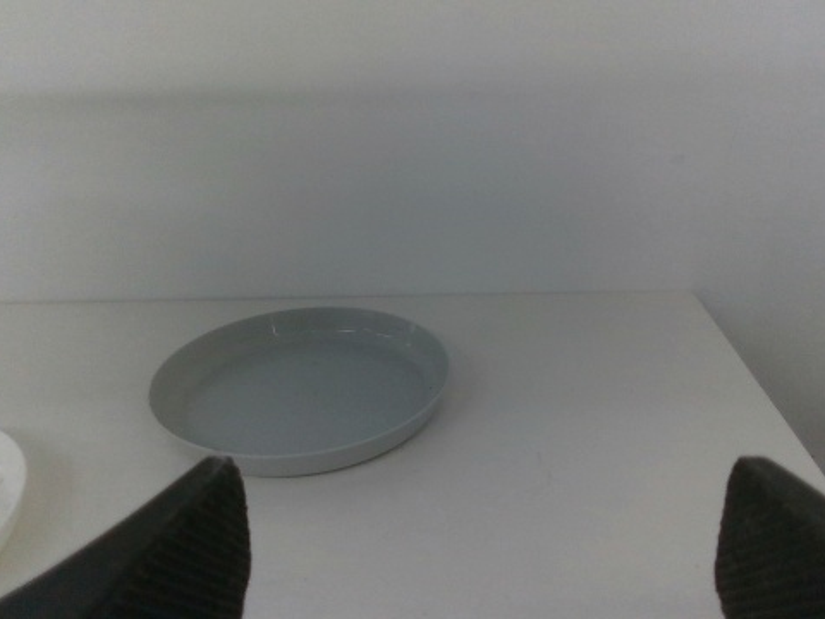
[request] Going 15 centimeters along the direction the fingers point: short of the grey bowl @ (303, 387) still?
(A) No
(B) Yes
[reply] B
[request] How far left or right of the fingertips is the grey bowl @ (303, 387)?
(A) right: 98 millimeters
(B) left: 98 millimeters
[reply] B
